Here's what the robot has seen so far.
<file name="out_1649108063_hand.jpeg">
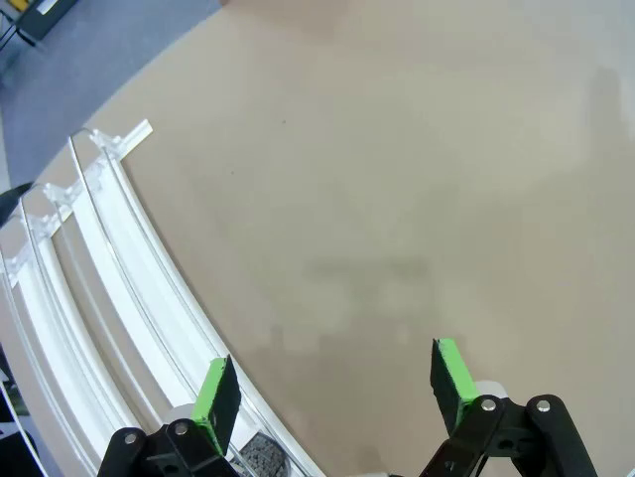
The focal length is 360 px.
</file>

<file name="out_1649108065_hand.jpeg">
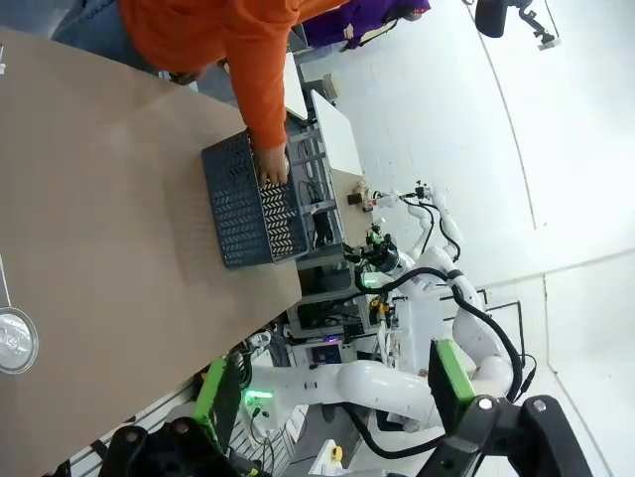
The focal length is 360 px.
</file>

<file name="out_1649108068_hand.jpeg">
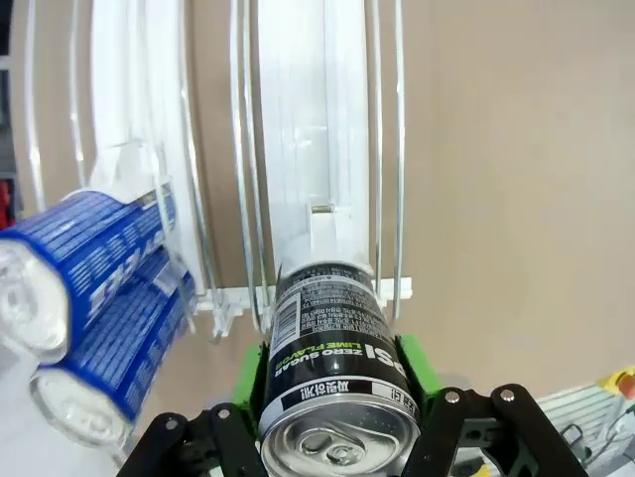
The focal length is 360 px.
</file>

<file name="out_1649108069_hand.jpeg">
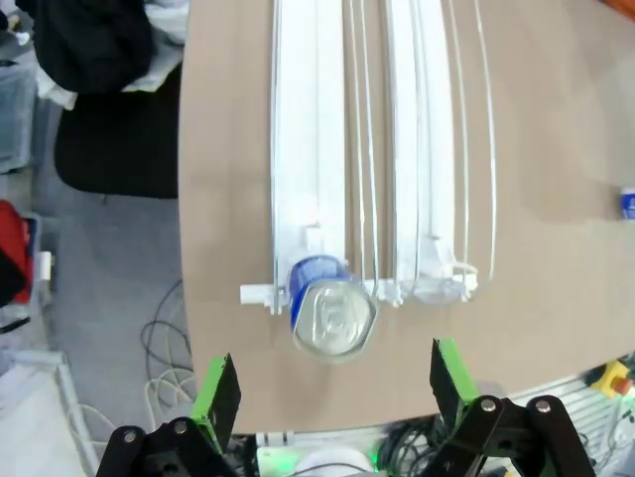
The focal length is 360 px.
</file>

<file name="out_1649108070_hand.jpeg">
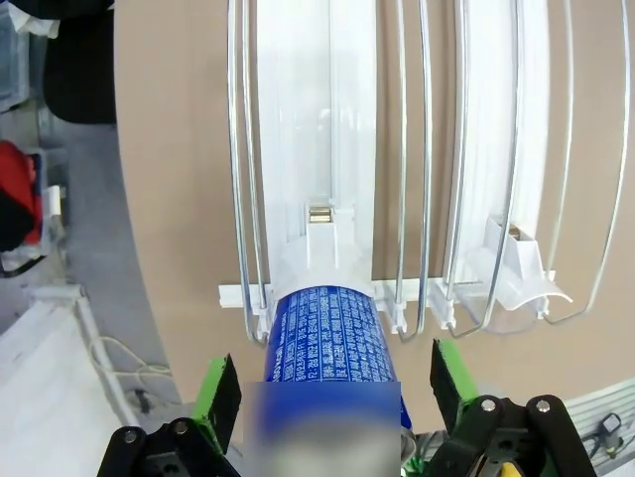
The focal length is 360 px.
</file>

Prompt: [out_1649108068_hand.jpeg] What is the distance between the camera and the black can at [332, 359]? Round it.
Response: Around 0.11 metres.

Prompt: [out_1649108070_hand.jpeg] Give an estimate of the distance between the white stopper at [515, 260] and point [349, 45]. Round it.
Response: About 0.15 metres, straight-line.

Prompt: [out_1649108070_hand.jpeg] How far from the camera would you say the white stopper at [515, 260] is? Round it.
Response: It's 0.18 metres away.

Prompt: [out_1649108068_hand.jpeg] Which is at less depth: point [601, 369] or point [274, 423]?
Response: Point [274, 423], it seems.

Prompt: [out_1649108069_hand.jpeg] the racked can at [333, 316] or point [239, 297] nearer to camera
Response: Closer: the racked can at [333, 316]

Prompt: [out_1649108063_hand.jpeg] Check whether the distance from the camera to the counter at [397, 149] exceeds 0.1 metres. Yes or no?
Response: yes

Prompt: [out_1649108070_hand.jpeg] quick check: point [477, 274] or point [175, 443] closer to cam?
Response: That's point [175, 443].

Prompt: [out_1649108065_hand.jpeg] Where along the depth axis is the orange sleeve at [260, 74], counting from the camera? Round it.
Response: Around 0.56 metres.

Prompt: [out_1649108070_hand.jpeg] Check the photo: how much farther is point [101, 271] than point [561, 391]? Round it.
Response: Estimated 0.94 metres.

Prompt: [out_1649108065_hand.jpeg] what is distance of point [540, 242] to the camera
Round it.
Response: It's roughly 3.68 metres from the lens.

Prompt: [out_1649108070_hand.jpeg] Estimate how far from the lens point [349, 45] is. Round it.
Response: The depth is 0.18 metres.

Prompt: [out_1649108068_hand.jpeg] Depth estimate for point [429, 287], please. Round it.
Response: I'd say 0.26 metres.

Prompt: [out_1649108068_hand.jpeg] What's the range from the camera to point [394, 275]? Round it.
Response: The depth is 0.26 metres.

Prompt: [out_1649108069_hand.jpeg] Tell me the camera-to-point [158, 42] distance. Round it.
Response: Looks like 0.66 metres.

